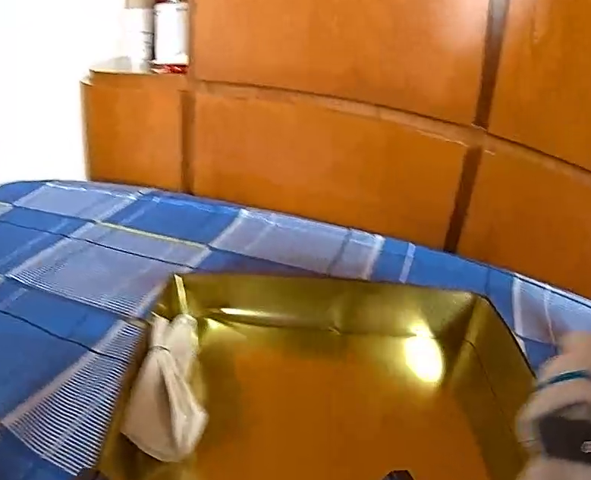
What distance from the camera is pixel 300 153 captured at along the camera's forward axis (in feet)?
1.951

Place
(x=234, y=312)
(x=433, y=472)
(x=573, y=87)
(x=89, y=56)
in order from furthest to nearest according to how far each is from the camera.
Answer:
(x=89, y=56) > (x=573, y=87) > (x=234, y=312) > (x=433, y=472)

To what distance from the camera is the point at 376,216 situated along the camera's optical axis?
0.589 m

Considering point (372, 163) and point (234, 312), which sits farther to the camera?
point (372, 163)

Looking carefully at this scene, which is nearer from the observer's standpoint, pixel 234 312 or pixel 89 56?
pixel 234 312

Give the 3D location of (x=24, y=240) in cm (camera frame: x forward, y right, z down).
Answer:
(50.2, -32.5, -1.4)

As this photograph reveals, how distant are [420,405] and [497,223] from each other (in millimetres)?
296

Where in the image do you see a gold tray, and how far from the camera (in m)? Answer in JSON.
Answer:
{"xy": [346, 307], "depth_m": 0.382}

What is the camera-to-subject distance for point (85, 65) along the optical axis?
4.037 ft

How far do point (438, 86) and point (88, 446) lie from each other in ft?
1.616

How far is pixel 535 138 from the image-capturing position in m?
0.476

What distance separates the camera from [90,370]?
31.7cm

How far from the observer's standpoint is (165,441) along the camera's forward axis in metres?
0.246

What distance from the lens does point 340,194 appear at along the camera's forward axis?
0.597m

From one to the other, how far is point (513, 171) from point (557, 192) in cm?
5.8

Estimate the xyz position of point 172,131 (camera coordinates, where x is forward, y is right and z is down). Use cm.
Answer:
(64.9, -17.1, -16.2)

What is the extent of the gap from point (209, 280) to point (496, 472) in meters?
0.261

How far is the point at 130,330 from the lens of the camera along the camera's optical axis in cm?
36.8
